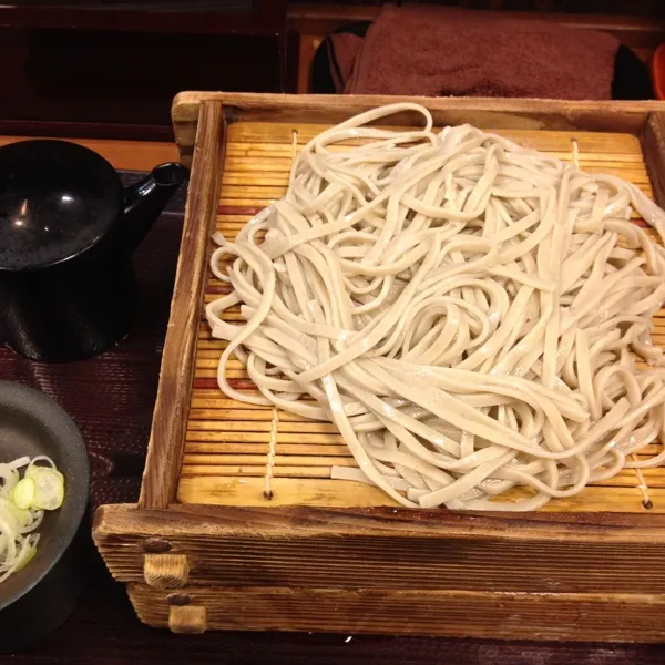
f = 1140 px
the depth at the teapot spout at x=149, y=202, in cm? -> 46.4 centimetres
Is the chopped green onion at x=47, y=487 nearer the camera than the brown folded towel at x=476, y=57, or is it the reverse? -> the chopped green onion
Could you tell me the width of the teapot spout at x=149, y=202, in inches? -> 0.7 inches
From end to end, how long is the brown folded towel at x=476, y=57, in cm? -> 15.5 centimetres
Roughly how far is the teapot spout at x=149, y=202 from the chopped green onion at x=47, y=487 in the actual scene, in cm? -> 12.4 centimetres
